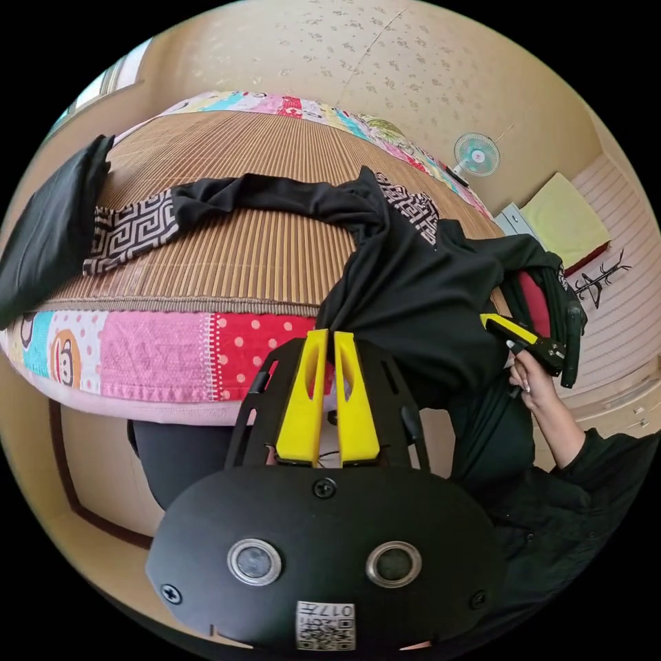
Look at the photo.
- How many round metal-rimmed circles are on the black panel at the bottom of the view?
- There are two of them.
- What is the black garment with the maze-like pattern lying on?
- A brown bamboo-style mat on a bed
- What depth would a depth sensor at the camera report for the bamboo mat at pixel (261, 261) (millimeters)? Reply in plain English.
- The bamboo mat at pixel (261, 261) sits 246mm from the camera.
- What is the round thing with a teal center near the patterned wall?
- It's an electric fan.
